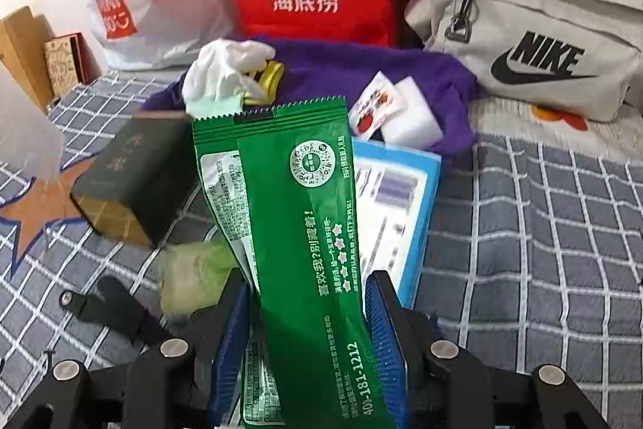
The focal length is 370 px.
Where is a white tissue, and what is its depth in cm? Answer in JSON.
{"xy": [413, 128], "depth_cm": 31.4}
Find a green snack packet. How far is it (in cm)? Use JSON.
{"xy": [273, 169], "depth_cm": 11.7}
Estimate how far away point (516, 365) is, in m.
0.189
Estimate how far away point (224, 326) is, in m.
0.087
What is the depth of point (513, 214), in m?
0.274
